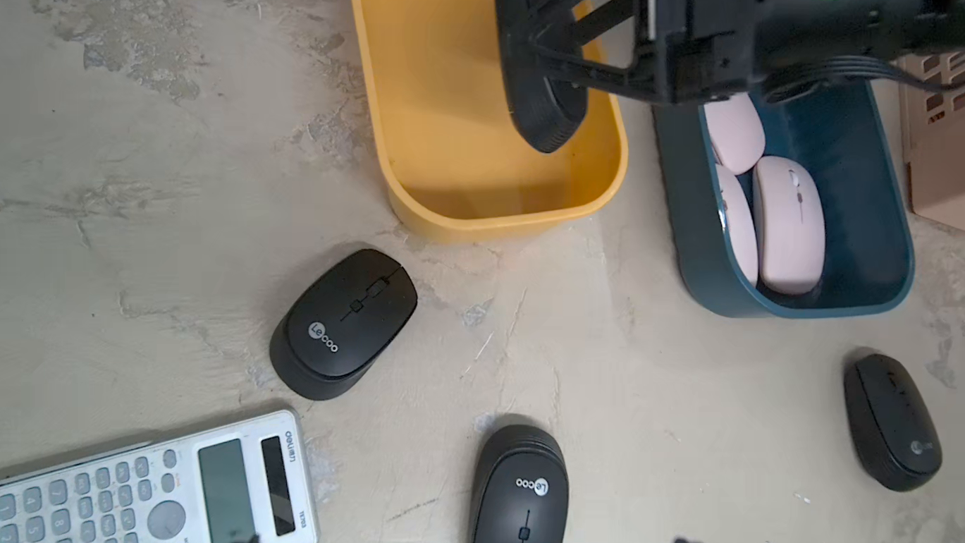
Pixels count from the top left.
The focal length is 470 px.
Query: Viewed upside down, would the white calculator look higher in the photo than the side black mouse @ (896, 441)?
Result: yes
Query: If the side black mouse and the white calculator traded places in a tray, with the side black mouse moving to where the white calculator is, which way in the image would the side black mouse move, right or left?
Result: left
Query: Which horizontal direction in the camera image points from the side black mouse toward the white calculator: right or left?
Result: left
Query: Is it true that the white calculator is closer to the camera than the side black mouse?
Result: yes
